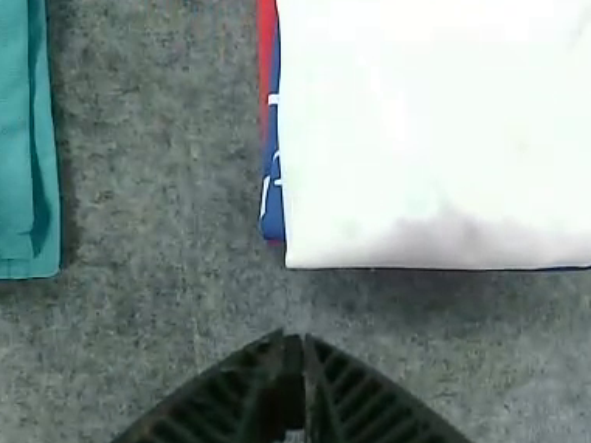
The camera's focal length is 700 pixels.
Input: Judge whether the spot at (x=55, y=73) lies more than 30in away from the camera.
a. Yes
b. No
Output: b. No
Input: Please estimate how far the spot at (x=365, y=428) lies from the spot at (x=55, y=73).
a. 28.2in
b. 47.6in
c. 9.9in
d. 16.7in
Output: c. 9.9in
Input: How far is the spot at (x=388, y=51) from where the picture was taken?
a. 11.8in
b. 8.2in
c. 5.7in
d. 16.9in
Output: a. 11.8in
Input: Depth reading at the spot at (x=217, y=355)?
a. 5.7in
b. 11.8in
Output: b. 11.8in
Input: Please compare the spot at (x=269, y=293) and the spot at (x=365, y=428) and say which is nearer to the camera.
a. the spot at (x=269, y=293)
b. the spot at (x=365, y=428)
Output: b. the spot at (x=365, y=428)
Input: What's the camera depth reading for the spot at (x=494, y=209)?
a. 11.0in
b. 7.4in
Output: a. 11.0in
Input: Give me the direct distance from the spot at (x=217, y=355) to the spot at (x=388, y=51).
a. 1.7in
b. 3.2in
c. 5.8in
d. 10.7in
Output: c. 5.8in
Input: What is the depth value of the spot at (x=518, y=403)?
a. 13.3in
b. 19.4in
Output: a. 13.3in
